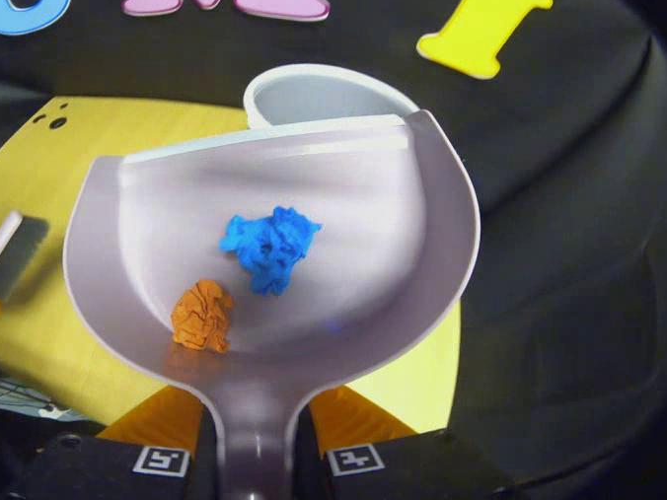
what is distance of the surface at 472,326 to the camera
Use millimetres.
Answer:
606 millimetres
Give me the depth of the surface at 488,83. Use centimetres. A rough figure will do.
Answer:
45 centimetres
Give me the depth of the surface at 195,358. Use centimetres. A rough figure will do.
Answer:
13 centimetres
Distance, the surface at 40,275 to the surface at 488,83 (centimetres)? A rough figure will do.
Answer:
85 centimetres
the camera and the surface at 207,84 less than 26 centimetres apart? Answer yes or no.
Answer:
no
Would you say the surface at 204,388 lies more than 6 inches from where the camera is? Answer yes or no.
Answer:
no
